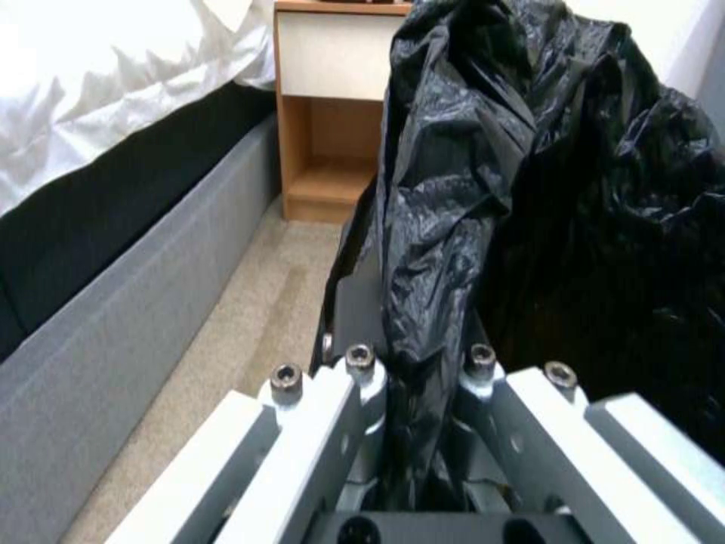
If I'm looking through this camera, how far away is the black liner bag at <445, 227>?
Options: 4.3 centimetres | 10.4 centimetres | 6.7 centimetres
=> 10.4 centimetres
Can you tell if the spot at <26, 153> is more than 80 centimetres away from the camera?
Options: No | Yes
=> No
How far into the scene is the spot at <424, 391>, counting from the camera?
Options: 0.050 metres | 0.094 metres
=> 0.094 metres
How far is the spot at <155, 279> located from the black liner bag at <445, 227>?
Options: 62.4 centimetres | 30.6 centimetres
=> 62.4 centimetres
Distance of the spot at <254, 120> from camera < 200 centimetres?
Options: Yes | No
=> Yes
